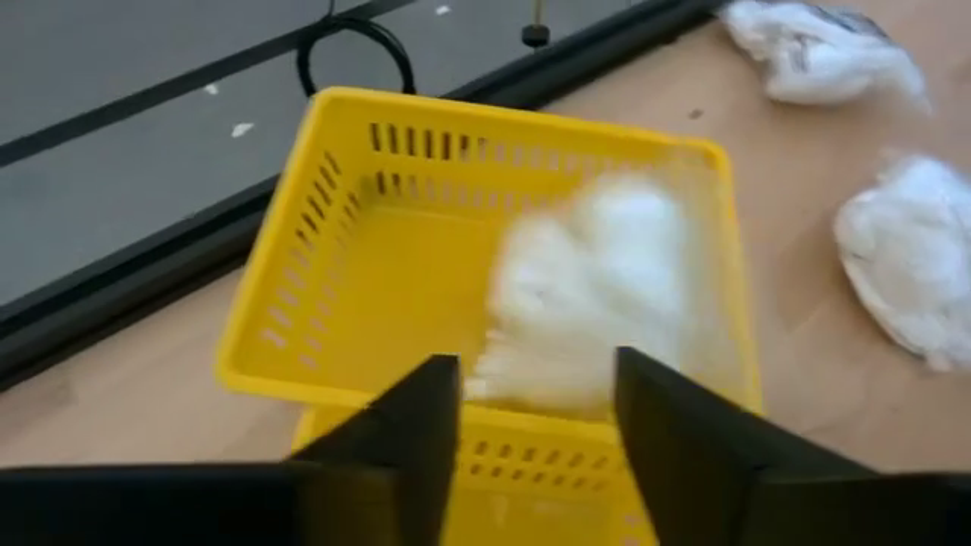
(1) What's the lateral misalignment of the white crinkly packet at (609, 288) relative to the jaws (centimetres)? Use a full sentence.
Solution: I need to move sideways to line up with the white crinkly packet at (609, 288), and the move is 2.9 centimetres to the right.
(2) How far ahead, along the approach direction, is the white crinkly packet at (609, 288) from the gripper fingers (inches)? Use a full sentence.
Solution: Only counting the approach direction, the white crinkly packet at (609, 288) is forward of the fingertip plane by 2.2 inches.
